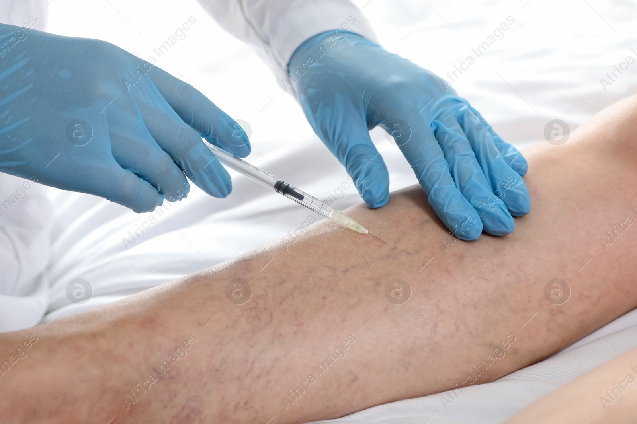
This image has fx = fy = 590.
will need to grip the syringe at (286,189), how wide is it
Around 0.7 cm
will need to grip the blue nitrile glove at (415,125), how wide is it
Around 8.9 cm
